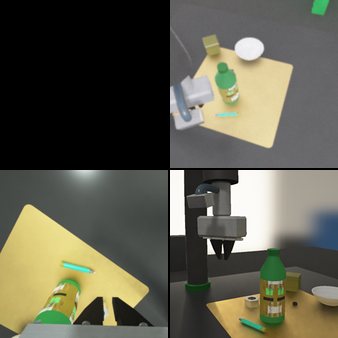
Prompt: Guess how far the surface at (x=107, y=227) is from the lens. In centimetres, please. A rough figure will do. Format: JSON
Response: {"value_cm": 26}

Prompt: I want to know how far the pen at (x=76, y=268) is from the camera. In centimetres, please. A rough figure will do. Format: JSON
Response: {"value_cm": 28}

Prompt: Camera distance of the bottle at (x=61, y=304)? In centimetres, please. A rough figure will do. Format: JSON
Response: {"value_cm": 21}

